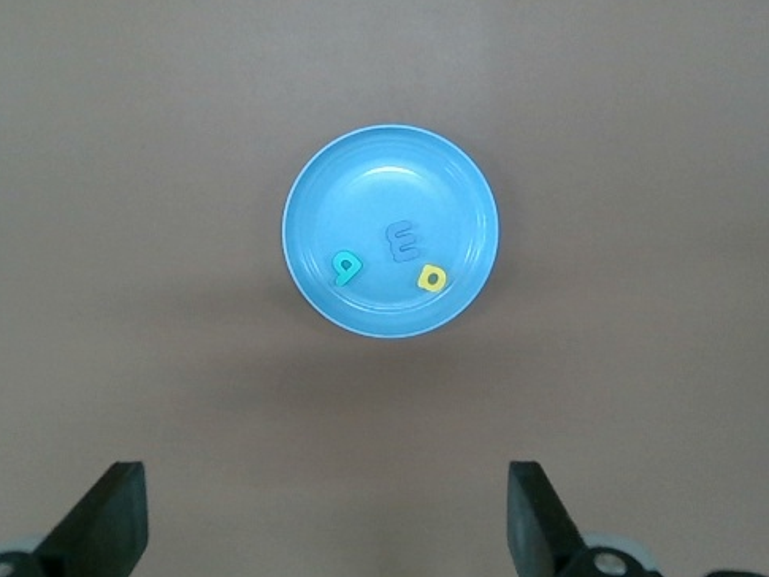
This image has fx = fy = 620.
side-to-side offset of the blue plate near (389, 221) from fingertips 2.9cm to the right
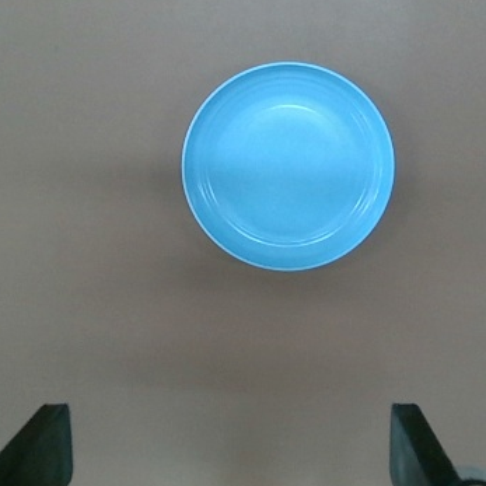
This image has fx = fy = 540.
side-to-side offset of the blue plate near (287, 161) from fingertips 3.0cm to the right
